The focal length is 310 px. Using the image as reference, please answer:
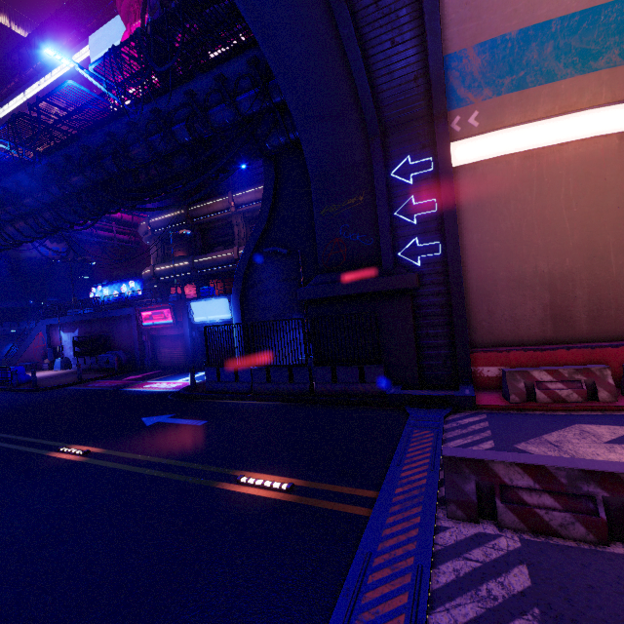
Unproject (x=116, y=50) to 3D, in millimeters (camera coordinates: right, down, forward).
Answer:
(-6579, -8810, 10500)

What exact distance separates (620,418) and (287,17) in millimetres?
13641

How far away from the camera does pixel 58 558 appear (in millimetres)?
4508

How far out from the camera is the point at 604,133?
986cm

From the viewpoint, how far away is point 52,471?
24.4 ft

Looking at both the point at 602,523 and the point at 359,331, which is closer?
the point at 602,523

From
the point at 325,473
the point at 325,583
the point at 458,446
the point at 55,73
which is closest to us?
the point at 325,583

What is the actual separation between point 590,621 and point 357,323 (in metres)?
8.87

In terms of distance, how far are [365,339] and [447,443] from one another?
4387 millimetres

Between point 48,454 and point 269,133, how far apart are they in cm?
1330

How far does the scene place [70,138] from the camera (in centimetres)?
1508

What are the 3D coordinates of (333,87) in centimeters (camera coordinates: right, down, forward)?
(73, -749, 1040)

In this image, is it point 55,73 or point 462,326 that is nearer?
point 462,326

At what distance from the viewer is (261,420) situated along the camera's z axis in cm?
962

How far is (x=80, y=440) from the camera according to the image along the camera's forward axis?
9414 millimetres

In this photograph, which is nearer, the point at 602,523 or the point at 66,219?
the point at 602,523

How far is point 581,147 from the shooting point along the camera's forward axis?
9633 millimetres

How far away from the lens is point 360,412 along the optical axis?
947 cm

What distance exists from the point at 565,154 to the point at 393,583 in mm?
12326

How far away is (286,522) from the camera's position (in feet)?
15.8

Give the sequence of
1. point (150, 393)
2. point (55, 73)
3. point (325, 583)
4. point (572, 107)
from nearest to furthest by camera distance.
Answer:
point (325, 583)
point (572, 107)
point (150, 393)
point (55, 73)

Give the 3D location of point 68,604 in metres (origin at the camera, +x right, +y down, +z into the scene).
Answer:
(-2.90, 3.48, 3.72)

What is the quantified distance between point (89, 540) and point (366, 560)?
4251mm
